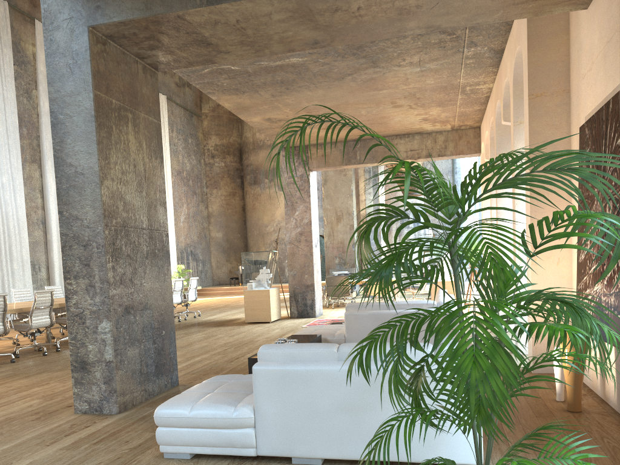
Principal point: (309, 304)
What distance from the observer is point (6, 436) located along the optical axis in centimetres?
414

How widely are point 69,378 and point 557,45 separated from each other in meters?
6.37

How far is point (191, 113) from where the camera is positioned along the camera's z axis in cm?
2552

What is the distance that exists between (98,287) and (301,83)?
4.75m

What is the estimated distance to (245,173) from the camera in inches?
1073

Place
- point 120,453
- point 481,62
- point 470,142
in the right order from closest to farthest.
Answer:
point 120,453
point 481,62
point 470,142

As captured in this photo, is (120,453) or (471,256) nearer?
(471,256)

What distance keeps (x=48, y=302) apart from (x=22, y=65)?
10270 millimetres

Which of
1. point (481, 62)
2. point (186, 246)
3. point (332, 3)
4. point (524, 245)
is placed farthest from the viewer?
point (186, 246)

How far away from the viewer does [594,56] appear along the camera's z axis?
14.3 ft

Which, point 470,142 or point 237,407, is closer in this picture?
point 237,407

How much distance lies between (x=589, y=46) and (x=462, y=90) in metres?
4.15

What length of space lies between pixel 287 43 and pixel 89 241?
8.32 feet

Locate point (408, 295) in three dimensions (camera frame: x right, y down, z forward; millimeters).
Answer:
(3307, -292, 17883)

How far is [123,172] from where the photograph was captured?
4.82 m

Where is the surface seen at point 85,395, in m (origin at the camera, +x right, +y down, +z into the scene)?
(-1.99, 0.81, 4.70)

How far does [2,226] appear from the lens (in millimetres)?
14042

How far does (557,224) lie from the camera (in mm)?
1911

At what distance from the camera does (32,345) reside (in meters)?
8.41

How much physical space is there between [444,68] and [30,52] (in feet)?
44.0

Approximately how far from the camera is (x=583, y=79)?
469cm

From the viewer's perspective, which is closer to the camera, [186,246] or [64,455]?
[64,455]

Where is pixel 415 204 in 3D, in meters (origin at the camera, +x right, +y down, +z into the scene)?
(0.39, -0.37, 1.96)
